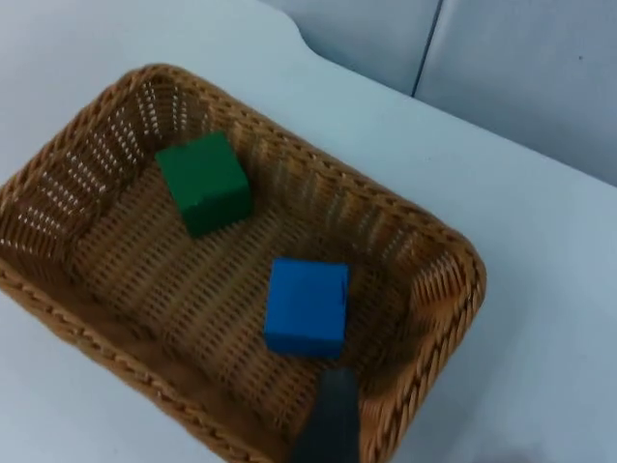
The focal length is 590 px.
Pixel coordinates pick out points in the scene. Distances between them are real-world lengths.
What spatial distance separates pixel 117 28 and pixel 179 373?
1.079ft

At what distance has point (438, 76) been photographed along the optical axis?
51.8 centimetres

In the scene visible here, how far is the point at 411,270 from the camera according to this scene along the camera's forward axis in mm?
410

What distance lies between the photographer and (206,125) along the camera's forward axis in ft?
1.456

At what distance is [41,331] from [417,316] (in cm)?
26.1

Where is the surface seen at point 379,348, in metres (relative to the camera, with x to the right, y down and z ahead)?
(0.049, 0.081, 0.403)

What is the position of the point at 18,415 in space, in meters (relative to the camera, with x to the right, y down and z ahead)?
(-0.190, 0.121, 0.388)

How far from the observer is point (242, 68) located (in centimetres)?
51.7

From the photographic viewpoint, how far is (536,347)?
417 millimetres

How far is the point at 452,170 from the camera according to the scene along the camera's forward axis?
1.567ft

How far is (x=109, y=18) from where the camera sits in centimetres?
53.6

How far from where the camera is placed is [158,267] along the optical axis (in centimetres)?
42.3

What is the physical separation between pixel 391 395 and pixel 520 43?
281 mm

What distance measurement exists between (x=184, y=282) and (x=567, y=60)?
32.3 centimetres

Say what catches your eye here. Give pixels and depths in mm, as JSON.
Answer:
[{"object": "blue cube", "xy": [307, 305], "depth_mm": 361}]

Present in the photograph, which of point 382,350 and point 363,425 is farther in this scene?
point 382,350

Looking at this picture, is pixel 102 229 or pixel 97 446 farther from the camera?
pixel 102 229

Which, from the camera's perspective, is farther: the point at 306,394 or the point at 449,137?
the point at 449,137
